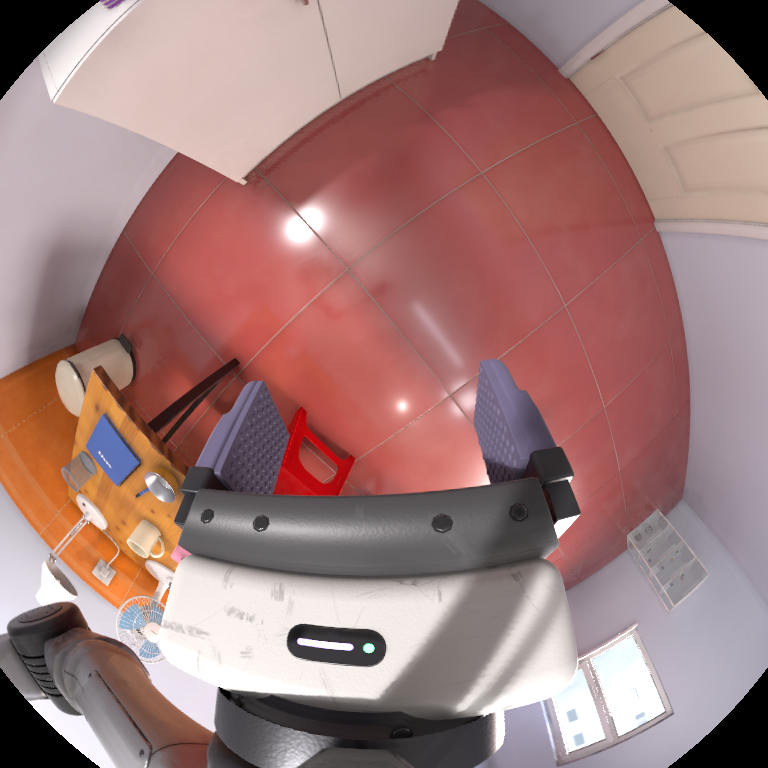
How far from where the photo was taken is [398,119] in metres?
0.70

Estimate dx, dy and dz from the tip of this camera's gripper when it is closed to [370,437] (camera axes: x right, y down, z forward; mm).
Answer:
(-50, 210, 1030)

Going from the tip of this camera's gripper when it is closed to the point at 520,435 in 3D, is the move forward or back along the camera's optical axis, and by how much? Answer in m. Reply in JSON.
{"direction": "back", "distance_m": 0.049}

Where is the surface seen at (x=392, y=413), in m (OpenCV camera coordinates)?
(0.033, 0.115, 1.121)

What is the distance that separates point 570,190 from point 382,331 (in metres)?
0.96

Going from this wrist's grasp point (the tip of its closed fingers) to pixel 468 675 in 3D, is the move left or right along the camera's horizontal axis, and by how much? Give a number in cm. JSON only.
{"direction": "right", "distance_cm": 2.0}

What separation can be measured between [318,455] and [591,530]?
6.584 feet

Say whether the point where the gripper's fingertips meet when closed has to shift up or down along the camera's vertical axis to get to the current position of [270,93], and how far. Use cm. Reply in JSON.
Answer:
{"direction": "up", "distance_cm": 73.4}

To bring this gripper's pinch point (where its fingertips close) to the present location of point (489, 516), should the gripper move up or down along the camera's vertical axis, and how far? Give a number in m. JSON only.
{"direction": "down", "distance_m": 0.021}

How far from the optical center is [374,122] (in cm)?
70.7

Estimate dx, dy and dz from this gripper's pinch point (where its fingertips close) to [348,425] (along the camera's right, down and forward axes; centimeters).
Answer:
(-13.7, 15.8, 100.7)

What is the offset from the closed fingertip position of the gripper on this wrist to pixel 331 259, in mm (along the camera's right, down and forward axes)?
(-173, -429, 769)

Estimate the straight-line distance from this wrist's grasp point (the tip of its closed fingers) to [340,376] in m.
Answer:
0.94

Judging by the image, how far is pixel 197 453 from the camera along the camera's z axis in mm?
1193

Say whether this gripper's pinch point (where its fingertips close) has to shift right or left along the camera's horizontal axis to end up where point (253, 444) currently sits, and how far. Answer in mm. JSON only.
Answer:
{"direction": "left", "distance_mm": 49}

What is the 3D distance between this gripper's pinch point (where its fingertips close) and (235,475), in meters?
0.07

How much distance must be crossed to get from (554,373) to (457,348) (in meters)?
0.46

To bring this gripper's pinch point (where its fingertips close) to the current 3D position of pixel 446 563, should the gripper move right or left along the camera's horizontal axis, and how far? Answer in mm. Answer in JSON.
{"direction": "right", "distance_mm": 18}

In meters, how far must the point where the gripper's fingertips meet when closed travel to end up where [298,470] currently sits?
0.86

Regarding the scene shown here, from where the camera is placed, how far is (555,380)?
42.67 inches
